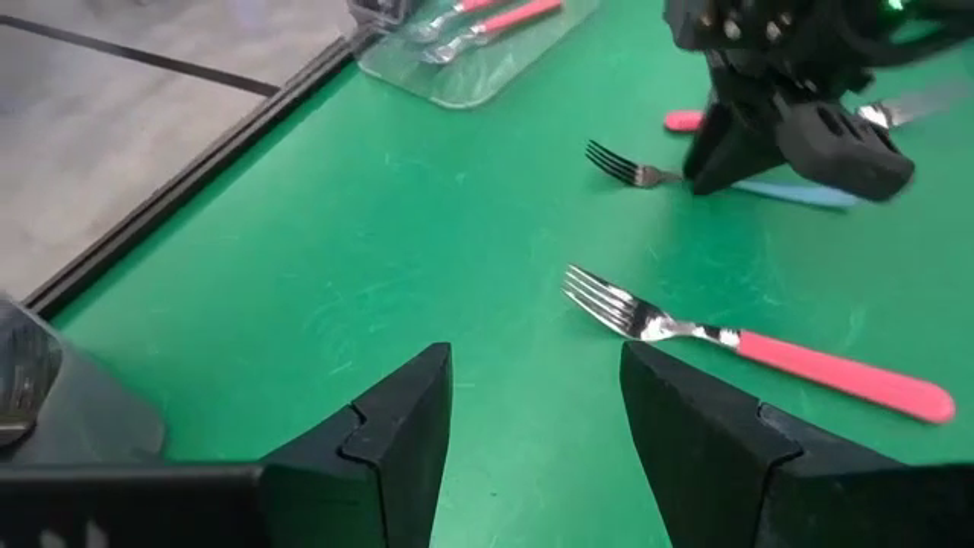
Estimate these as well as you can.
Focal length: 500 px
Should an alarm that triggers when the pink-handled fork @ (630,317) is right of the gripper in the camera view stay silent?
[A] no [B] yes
[A]
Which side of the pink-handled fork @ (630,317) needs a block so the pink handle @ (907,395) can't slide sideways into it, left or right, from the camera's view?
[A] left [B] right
[B]
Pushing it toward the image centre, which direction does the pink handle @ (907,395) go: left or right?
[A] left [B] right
[A]
